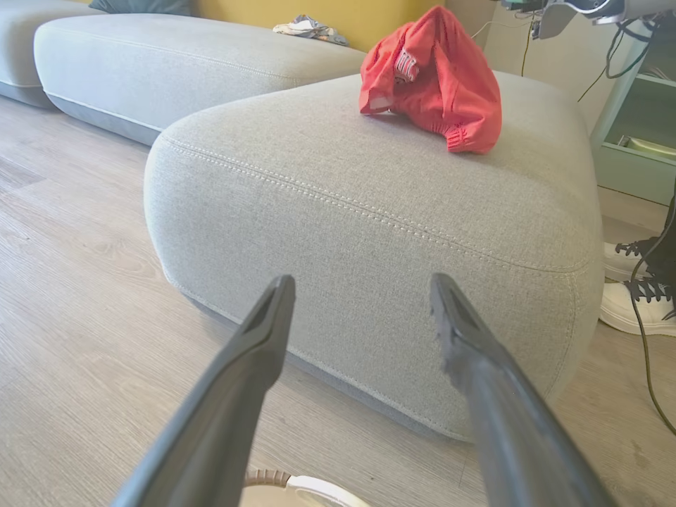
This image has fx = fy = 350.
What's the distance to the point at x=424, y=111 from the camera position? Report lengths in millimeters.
Seen from the camera, the point at x=424, y=111 lies at a depth of 383 millimeters.
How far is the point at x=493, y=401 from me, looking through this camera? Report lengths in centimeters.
The distance between the lens and the point at x=493, y=401 is 6.5 centimeters.
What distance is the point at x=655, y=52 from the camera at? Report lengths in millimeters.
The camera is separated from the point at x=655, y=52 by 1081 millimeters.
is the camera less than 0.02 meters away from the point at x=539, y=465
no
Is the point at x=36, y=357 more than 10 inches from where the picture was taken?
yes
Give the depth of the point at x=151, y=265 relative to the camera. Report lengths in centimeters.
The camera sees the point at x=151, y=265 at a depth of 74.8 centimeters.
